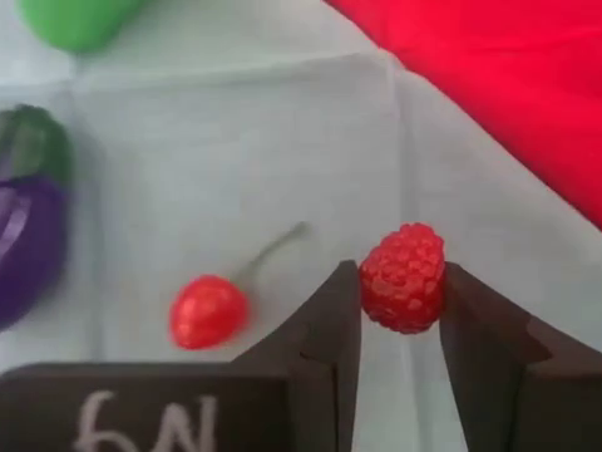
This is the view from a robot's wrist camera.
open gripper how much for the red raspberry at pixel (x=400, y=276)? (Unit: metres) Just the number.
0.020
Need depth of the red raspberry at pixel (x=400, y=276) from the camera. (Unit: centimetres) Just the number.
9.8
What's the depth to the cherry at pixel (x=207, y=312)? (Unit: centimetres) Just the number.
12.5
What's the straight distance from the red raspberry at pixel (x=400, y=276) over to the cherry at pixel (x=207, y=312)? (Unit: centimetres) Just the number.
6.4
